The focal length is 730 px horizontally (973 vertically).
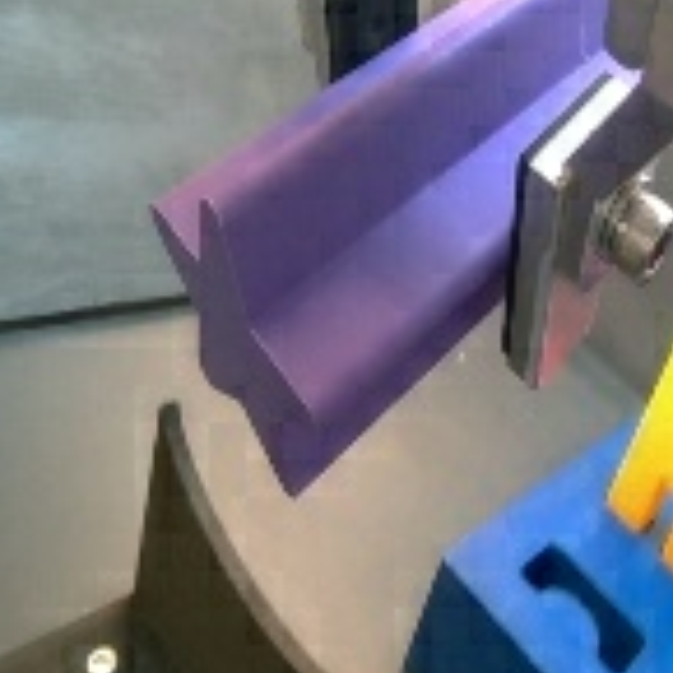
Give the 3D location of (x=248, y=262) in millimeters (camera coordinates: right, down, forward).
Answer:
(-13, -8, 114)

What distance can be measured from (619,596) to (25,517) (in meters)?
0.250

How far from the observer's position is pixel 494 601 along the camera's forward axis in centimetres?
27.4

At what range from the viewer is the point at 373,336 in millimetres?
114

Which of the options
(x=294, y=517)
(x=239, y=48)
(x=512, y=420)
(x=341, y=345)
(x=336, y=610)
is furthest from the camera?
(x=239, y=48)

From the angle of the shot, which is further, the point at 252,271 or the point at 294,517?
the point at 294,517

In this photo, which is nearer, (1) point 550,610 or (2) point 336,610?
(1) point 550,610

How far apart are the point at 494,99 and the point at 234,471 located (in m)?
0.252

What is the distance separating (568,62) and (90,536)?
0.243 m

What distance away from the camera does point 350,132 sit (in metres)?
0.120

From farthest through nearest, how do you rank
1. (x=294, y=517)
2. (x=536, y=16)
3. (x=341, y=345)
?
1. (x=294, y=517)
2. (x=536, y=16)
3. (x=341, y=345)

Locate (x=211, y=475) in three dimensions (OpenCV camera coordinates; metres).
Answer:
(-0.059, 0.051, 0.356)

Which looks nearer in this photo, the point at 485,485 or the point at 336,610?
the point at 336,610

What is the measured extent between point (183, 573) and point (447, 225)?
0.167 meters

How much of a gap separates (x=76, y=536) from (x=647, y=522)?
0.854 feet

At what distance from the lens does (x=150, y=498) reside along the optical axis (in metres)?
0.266

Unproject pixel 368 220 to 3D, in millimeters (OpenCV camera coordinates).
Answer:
(6, -15, 126)

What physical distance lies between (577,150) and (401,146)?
3.3 centimetres

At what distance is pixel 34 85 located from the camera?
412mm

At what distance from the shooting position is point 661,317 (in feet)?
1.789

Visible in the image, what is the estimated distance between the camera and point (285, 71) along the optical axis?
0.531 meters

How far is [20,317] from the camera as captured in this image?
0.386m

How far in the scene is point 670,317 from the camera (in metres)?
0.541
